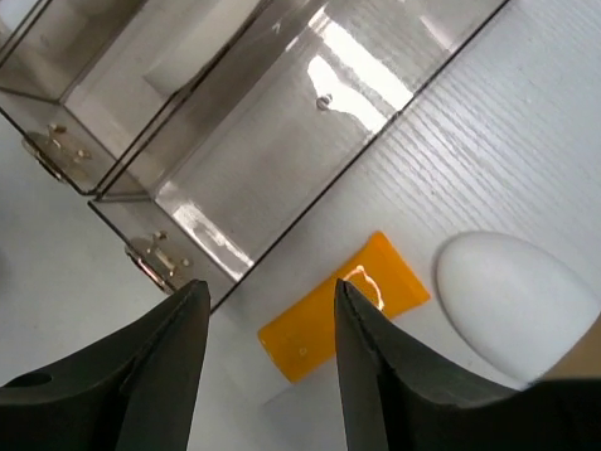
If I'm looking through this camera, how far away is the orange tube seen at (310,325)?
26.7 cm.

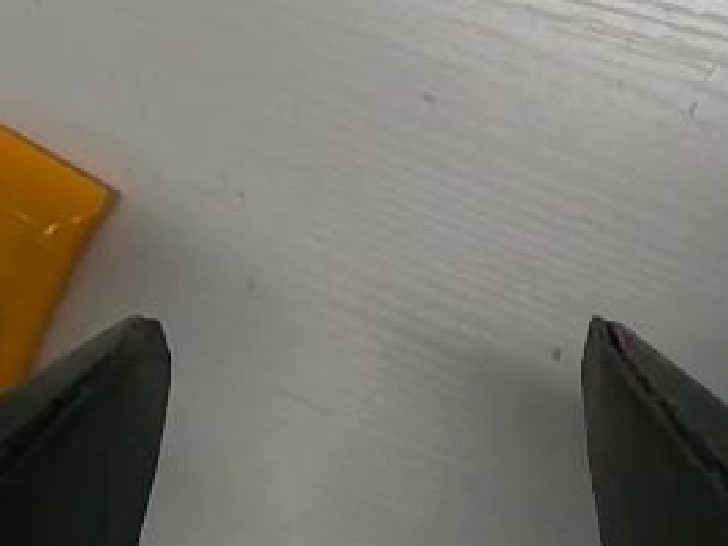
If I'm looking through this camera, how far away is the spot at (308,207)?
27.1 cm.

